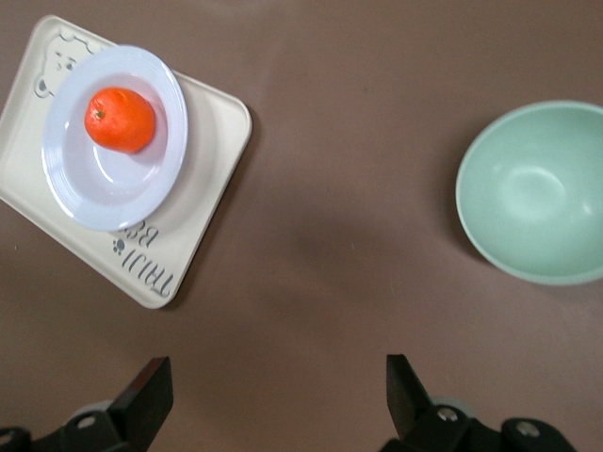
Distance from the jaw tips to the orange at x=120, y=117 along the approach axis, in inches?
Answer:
10.1 inches more.
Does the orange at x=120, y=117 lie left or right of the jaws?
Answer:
It's left for the orange at x=120, y=117.
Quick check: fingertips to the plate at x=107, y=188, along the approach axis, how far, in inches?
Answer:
12.1 inches or so.
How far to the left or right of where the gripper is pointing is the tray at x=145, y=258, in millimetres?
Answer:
It comes to 182 millimetres left.
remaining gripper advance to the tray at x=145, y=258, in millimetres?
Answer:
About 287 millimetres.
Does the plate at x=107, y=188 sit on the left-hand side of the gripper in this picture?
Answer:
yes
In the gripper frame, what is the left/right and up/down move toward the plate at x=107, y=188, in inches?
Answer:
It's 9.2 inches left and 2.9 inches up.
